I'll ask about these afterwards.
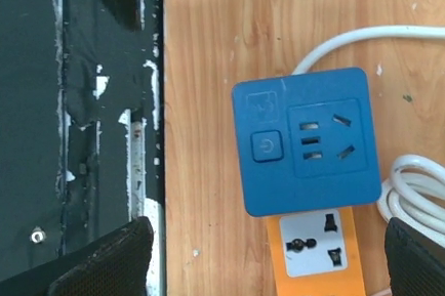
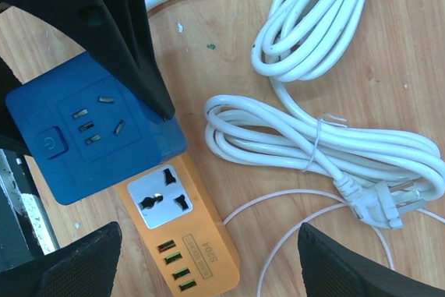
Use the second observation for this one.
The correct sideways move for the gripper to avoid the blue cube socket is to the right.
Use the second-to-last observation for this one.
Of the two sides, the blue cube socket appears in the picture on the right.
